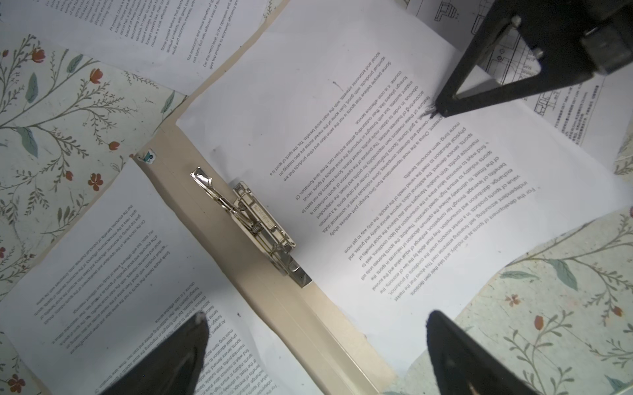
Comparing distances from the fingertips to the file sheet at (376, 137) and to the folder at (260, 294), the shorter one belongs to the folder.
